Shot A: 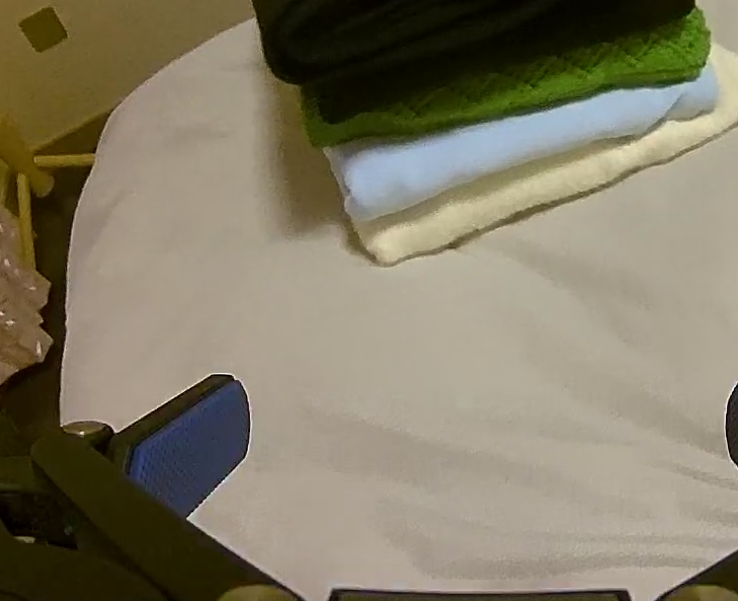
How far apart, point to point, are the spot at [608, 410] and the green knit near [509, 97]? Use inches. 8.2 inches
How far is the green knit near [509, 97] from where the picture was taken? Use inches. 18.6 inches
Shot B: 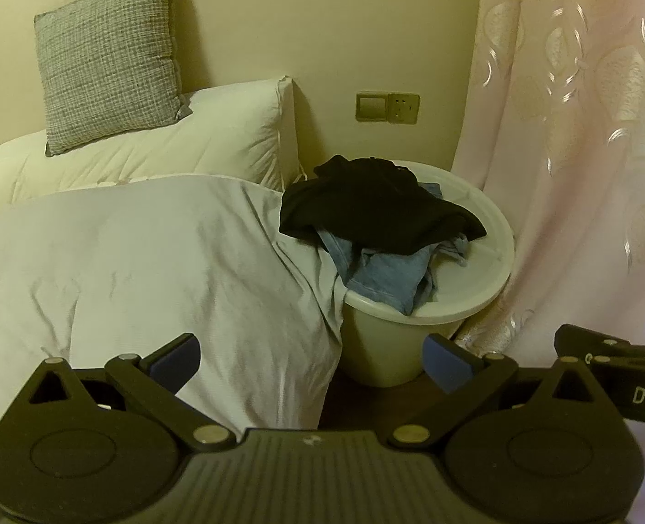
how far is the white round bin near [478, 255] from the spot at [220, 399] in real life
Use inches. 22.9 inches
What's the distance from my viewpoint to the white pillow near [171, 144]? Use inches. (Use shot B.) 25.8 inches
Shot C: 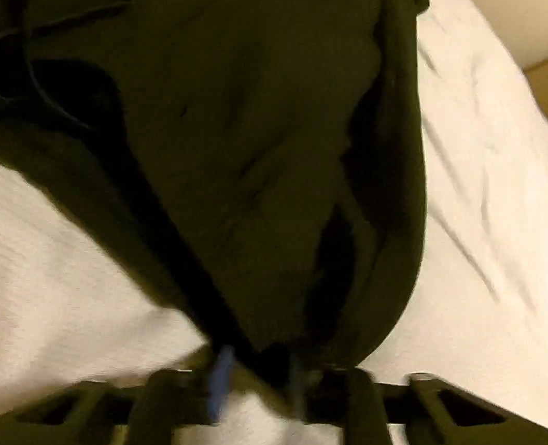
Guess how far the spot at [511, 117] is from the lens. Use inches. 31.8 inches
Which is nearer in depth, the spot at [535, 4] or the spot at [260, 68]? the spot at [260, 68]
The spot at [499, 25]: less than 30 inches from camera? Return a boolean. false
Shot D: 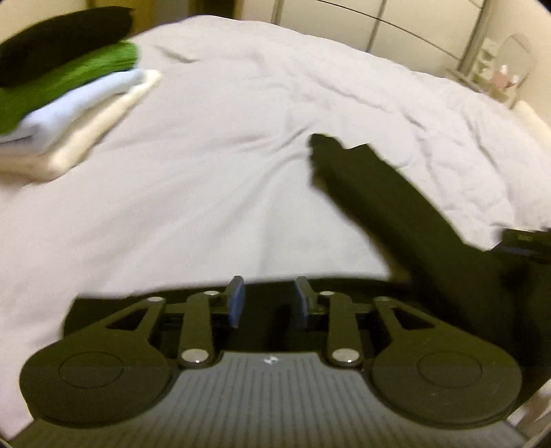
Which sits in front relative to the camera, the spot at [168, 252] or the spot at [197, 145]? the spot at [168, 252]
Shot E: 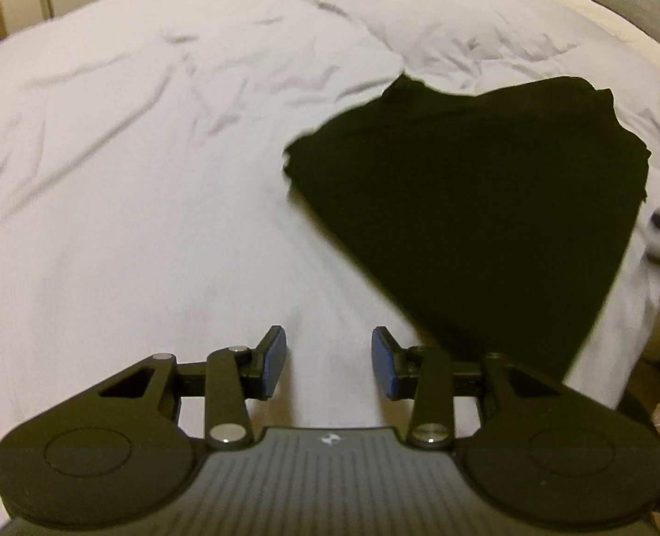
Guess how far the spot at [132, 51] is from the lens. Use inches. 15.9 inches
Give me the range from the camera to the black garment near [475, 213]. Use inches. 8.4 inches
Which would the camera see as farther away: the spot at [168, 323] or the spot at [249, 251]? the spot at [249, 251]
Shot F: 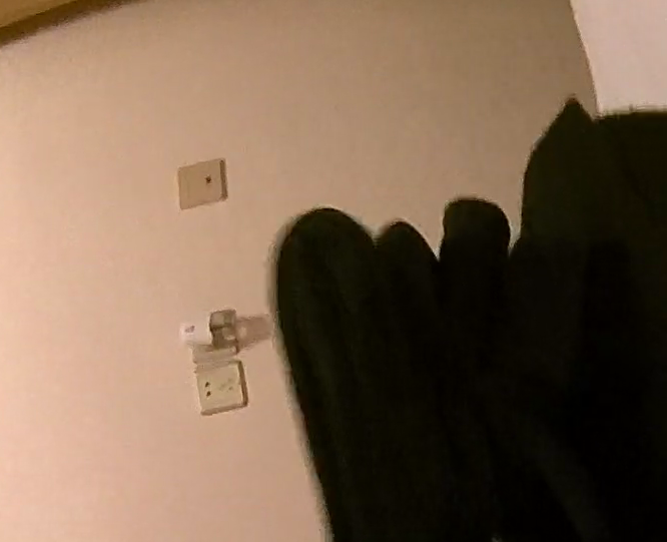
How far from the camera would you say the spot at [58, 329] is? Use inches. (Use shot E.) 6.6 inches
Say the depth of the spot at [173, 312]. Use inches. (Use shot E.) 7.2 inches
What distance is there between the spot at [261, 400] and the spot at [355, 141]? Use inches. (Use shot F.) 20.3 inches
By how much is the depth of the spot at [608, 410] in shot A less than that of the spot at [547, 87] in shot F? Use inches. 40.5 inches
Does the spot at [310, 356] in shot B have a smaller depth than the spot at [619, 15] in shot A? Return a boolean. false
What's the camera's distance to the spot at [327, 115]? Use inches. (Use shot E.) 13.4 inches
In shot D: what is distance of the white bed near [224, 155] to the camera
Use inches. 12.1 inches
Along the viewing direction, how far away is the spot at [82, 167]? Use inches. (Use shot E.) 10.1 inches
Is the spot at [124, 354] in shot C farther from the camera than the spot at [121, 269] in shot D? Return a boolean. false
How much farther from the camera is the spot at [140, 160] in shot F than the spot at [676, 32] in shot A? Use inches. 39.2 inches
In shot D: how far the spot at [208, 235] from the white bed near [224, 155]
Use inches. 4.8 inches
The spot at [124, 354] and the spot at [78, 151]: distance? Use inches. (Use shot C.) 3.3 inches
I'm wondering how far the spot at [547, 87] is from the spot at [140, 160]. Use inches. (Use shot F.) 32.0 inches
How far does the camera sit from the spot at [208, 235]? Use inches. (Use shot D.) 9.0 inches
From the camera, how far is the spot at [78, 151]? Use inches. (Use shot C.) 5.3 inches
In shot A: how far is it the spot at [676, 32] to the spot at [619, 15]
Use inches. 2.1 inches
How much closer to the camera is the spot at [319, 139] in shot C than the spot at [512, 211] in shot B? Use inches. 20.5 inches
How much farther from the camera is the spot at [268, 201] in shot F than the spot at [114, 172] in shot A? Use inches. 28.0 inches
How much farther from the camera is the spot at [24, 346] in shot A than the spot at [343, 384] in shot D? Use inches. 50.1 inches
